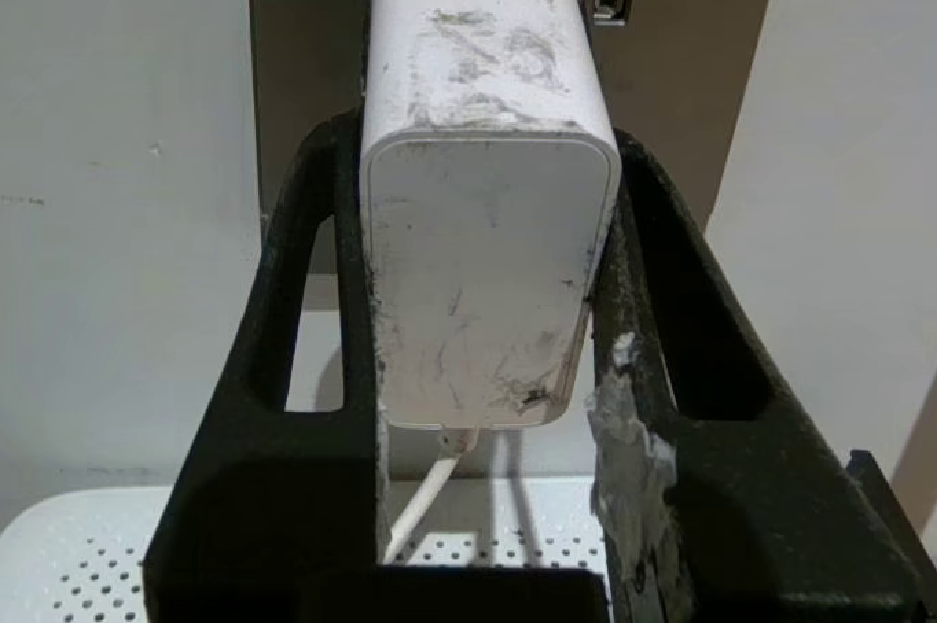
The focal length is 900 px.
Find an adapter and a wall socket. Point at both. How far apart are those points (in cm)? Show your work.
Adapter: pixel (482, 227), depth ~ 10.6 cm
Wall socket: pixel (684, 50), depth ~ 15.6 cm
Difference across the image ~ 4.9 cm
Depth difference = 15.6 - 10.6 = 5.0 cm
Total distance = sqrt(difference across the image**2 + depth difference**2) = sqrt(4.9**2 + 5.0**2) = 7.0 cm
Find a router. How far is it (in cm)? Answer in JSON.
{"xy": [65, 570], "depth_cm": 19.0}
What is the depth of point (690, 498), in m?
0.073
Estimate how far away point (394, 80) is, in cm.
10.6
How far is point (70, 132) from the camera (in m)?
0.168
